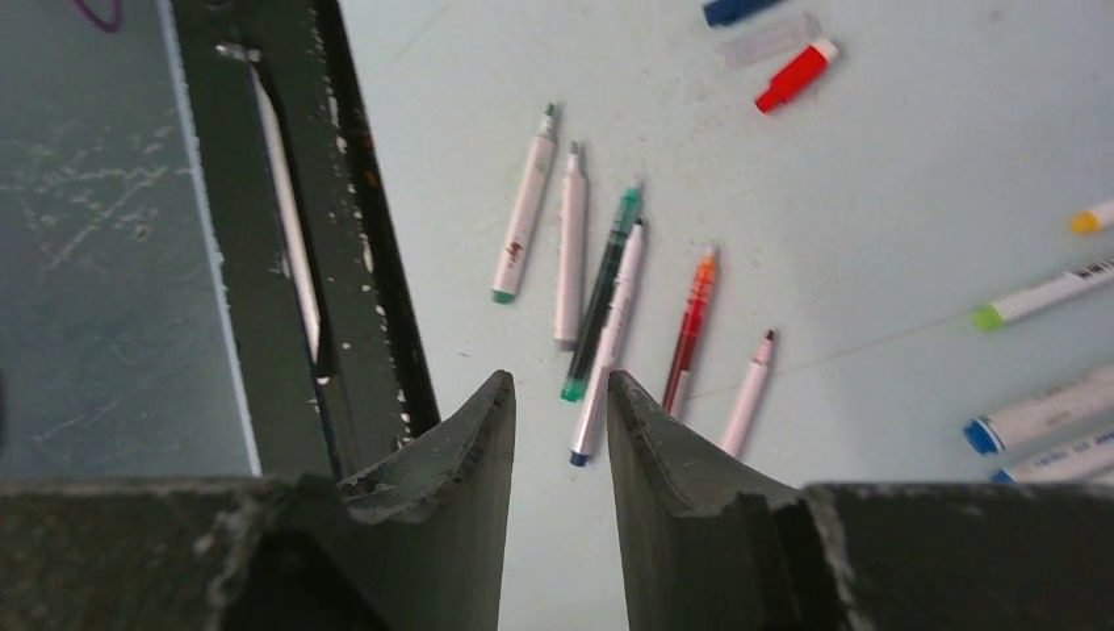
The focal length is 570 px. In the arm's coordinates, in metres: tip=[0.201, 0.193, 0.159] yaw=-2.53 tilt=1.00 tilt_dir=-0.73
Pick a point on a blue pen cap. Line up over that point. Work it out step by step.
Blue pen cap: pixel (980, 439)
Going straight down, the gripper lands at: (661, 372)
Error right in the picture ≈ 0.134 m
Error up in the picture ≈ -0.028 m
Picture right, in the arm's axes = (cos(yaw), sin(yaw)) = (cos(-2.53), sin(-2.53)) = (-0.819, -0.574)
Picture up, in the arm's axes = (-sin(yaw), cos(yaw)) = (0.574, -0.819)
Move = error right × picture right + error up × picture up = 0.134 × (-0.819, -0.574) + (-0.028) × (0.574, -0.819) = (-0.126, -0.054) m
Target = tip + move = (0.201, 0.193) + (-0.126, -0.054) = (0.075, 0.139) m
Length of the move = √((-0.126)² + (-0.054)²) = 0.137 m
Lined up to begin with (within 0.02 m)? 0.137 ≥ 0.02, so no
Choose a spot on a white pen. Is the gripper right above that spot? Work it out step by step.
White pen: pixel (539, 161)
Going straight down, the gripper lands at: (661, 372)
Error right in the picture ≈ -0.063 m
Error up in the picture ≈ 0.115 m
Picture right, in the arm's axes = (cos(yaw), sin(yaw)) = (cos(-2.53), sin(-2.53)) = (-0.819, -0.574)
Picture up, in the arm's axes = (-sin(yaw), cos(yaw)) = (0.574, -0.819)
Move = error right × picture right + error up × picture up = -0.063 × (-0.819, -0.574) + 0.115 × (0.574, -0.819) = (0.118, -0.058) m
Target = tip + move = (0.201, 0.193) + (0.118, -0.058) = (0.319, 0.135) m
Length of the move = √(0.118² + (-0.058)²) = 0.131 m
Lined up (within 0.02 m)? 0.131 ≥ 0.02, so no
